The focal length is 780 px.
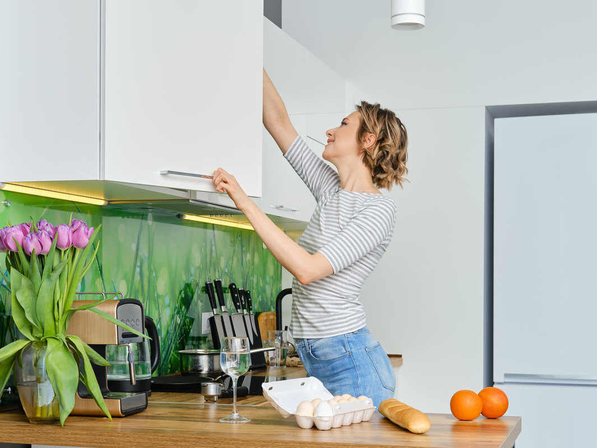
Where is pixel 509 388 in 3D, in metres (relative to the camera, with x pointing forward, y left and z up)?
(3.45, -0.94, -0.73)

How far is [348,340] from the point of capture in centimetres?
200

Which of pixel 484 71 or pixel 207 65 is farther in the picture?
pixel 484 71

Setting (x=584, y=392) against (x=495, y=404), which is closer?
(x=495, y=404)

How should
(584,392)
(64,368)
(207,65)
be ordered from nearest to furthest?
(64,368) → (207,65) → (584,392)

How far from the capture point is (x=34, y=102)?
5.65ft

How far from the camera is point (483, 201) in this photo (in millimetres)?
3570

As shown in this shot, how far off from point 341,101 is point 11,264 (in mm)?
2115

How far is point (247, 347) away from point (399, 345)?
202 centimetres

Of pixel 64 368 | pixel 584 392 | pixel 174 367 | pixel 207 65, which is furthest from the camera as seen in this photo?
pixel 584 392

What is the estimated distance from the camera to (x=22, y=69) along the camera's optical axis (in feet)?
5.72

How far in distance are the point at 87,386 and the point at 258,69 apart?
102cm

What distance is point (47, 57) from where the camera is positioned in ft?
5.60

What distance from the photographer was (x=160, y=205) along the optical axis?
2289 mm

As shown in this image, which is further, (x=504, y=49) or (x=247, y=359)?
(x=504, y=49)

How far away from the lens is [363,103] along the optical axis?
221 centimetres

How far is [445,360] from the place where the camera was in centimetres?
358

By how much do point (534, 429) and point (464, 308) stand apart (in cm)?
60

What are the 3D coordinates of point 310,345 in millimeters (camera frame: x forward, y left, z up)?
(2026, -31, -316)

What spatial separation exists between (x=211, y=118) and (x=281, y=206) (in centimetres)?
95

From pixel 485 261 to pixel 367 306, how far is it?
586 mm

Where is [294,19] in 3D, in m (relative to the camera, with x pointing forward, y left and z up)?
(3.84, 0.02, 1.01)

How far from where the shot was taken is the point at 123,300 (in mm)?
1779
